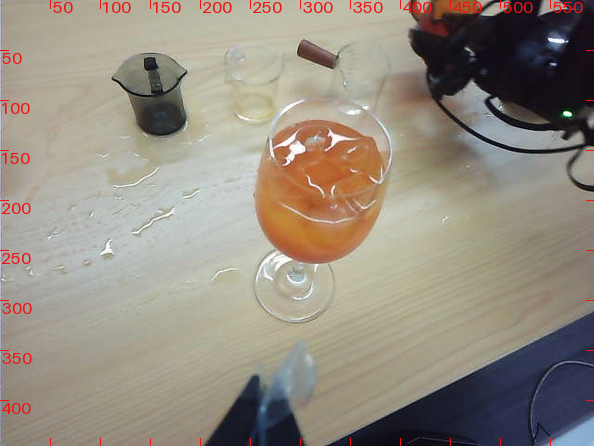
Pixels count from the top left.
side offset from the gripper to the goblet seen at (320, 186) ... 0.016 m right.
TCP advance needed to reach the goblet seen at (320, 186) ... 0.140 m.
